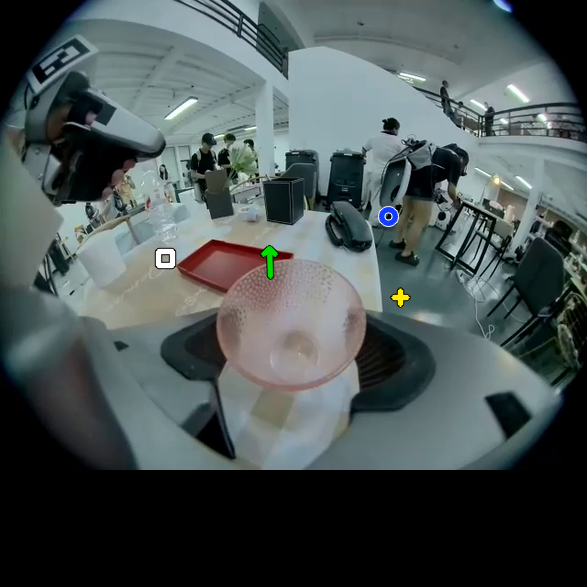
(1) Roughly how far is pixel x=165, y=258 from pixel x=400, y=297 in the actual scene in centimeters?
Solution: 133.5 centimetres
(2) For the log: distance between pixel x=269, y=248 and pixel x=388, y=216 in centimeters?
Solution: 257.8 centimetres
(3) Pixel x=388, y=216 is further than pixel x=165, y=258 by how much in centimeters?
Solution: 190.9 centimetres
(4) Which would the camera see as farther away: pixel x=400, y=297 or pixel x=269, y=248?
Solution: pixel x=400, y=297
